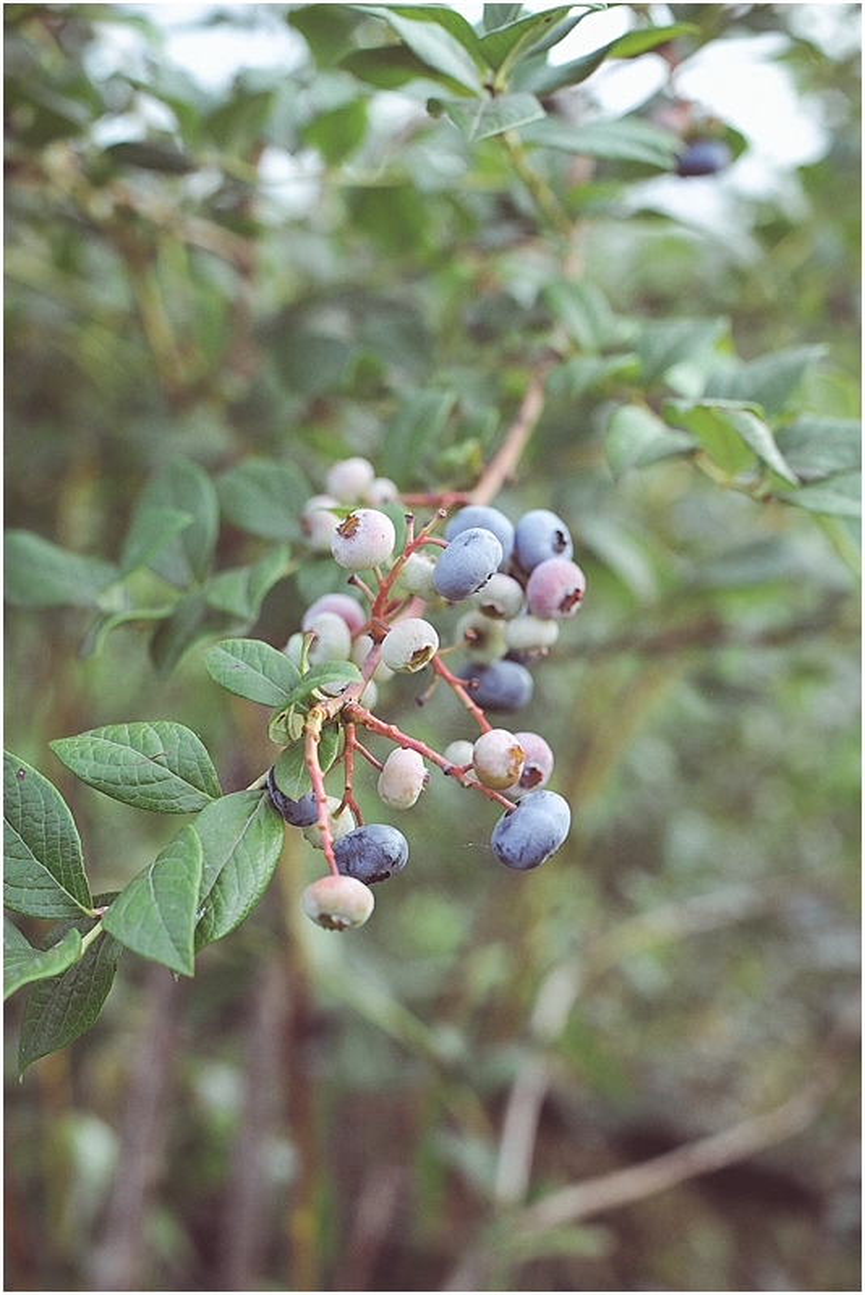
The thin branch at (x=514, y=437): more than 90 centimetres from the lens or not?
No
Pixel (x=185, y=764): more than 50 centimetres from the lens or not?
No
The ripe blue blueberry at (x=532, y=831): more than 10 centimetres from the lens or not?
Yes
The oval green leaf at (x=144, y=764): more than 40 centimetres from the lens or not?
No
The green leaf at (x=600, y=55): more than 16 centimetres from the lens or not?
Yes
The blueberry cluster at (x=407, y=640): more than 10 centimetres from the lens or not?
Yes
